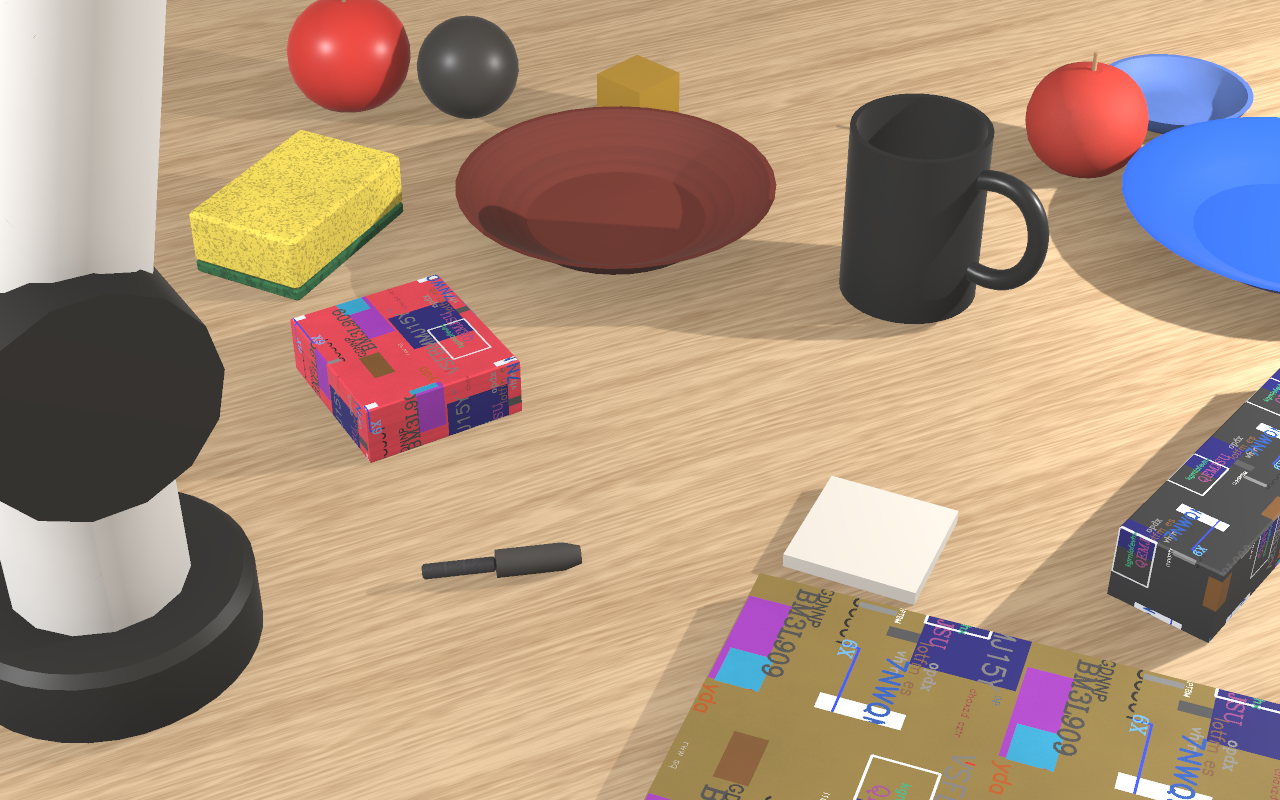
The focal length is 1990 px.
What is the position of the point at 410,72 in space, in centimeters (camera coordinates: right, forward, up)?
(-13.5, 116.7, 19.2)

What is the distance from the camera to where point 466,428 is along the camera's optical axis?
886 millimetres

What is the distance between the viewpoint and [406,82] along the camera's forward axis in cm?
115.7

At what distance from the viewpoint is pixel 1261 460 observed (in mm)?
811

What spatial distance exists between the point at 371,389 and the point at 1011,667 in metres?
0.300

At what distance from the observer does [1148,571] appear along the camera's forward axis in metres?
0.779

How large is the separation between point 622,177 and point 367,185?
14.2 centimetres

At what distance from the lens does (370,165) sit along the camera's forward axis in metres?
1.010

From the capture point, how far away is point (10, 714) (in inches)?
28.65

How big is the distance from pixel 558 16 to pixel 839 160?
0.240 metres

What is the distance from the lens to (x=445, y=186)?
1.061 metres

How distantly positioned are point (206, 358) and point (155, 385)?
0.063ft

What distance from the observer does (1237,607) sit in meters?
0.789

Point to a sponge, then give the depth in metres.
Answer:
(297, 214), 0.971 metres

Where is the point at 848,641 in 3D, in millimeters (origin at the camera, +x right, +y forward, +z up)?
(80, 761, -93)

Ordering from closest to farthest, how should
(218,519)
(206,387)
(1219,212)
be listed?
(206,387) < (218,519) < (1219,212)

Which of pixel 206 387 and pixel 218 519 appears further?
pixel 218 519

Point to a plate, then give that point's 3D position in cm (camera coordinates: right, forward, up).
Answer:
(615, 188), at (-1.3, 105.1, 11.2)

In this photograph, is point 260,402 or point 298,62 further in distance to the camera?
point 298,62
